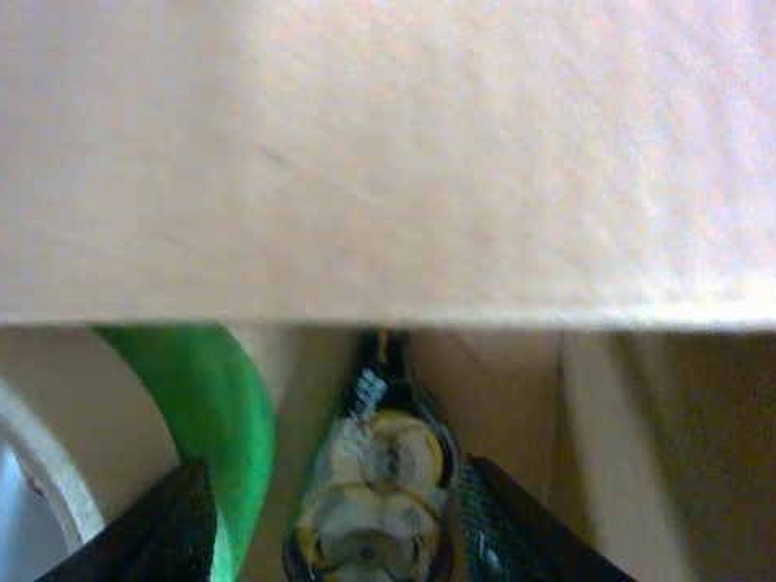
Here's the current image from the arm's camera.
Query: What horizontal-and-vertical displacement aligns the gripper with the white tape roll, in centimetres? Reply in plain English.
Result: Getting the TCP in line with the white tape roll takes 4.4 cm left and 2.7 cm up.
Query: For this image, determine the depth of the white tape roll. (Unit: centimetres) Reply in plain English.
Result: Along the camera's viewing axis, the white tape roll is 7.8 cm out.
